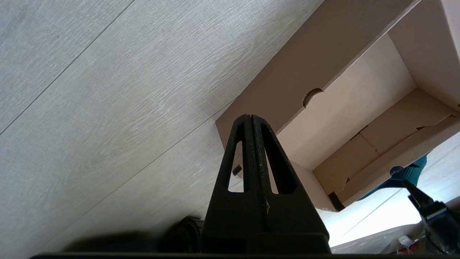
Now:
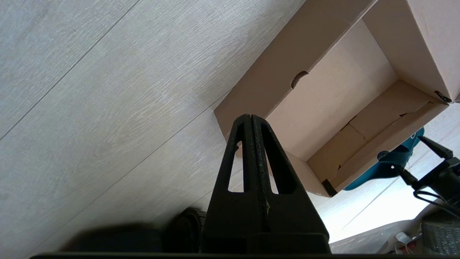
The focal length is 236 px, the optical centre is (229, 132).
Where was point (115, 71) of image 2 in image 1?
[106, 80]
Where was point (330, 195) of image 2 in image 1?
[337, 210]
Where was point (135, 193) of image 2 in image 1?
[131, 203]
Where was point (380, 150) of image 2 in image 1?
[393, 165]
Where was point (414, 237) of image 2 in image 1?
[416, 240]
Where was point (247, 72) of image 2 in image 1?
[252, 81]
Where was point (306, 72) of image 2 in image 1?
[320, 89]
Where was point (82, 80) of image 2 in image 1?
[69, 90]
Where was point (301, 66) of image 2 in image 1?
[315, 82]
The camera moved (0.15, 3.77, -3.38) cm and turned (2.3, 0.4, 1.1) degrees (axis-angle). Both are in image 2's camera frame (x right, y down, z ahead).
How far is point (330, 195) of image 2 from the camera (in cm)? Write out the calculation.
In image 1: (337, 210)
Lens distortion: small
Without the rotation = (337, 210) rotated by (-2.3, -0.4, -1.1) degrees = (338, 218)
Disparity in y = 218 - 195 = 23 px
Pixels from centre = 218 - 132 = 86 px
Depth = (focal length * move down - pixels from centre * move ahead) / disparity = (236 * 3.77 - 86 * (-3.38)) / 23 = (889.72 - (-290.68)) / 23 = 1180.4 / 23 = 51.3 cm
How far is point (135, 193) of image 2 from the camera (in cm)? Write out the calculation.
In image 1: (131, 203)
Lens distortion: small
Without the rotation = (131, 203) rotated by (-2.3, -0.4, -1.1) degrees = (129, 216)
Disparity in y = 216 - 193 = 23 px
Pixels from centre = 216 - 132 = 84 px
Depth = (focal length * move down - pixels from centre * move ahead) / disparity = (236 * 3.77 - 84 * (-3.38)) / 23 = (889.72 - (-283.92)) / 23 = 1173.64 / 23 = 51.0 cm
